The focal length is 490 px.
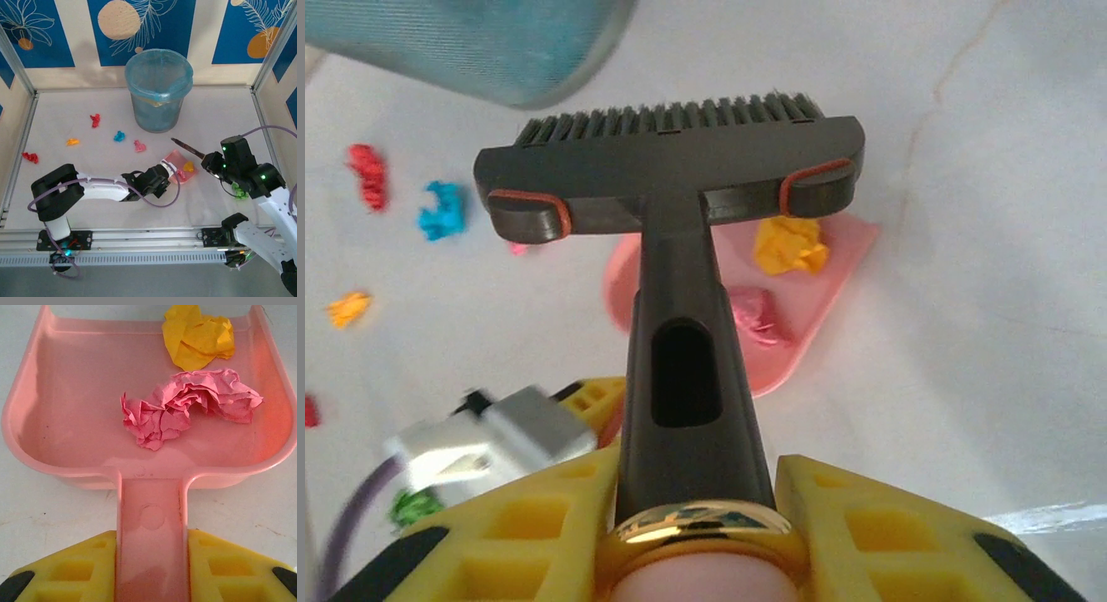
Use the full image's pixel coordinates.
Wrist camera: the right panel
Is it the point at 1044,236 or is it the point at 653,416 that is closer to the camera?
the point at 653,416

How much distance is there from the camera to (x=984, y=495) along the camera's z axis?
0.25m

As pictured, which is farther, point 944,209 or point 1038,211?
point 944,209

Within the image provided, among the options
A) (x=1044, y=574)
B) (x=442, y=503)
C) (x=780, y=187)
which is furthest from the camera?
(x=442, y=503)

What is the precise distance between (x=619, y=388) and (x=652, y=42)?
246 millimetres

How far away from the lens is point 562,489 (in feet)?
0.24

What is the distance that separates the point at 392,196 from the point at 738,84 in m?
0.42

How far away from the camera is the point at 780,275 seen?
0.987 feet

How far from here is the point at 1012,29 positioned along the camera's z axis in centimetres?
24.0

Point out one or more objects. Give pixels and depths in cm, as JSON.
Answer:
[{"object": "dark brush", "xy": [668, 162], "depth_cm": 16.5}]

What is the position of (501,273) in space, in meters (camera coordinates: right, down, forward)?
(-0.180, -0.025, 0.437)

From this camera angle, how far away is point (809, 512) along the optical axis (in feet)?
0.23

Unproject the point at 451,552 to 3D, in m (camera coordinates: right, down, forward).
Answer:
(-0.031, 0.031, 0.060)

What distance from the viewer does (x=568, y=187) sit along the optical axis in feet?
0.52

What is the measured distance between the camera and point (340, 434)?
1.946 ft

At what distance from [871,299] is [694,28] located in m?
0.22

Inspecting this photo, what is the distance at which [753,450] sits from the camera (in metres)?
0.08

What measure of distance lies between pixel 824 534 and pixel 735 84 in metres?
0.30
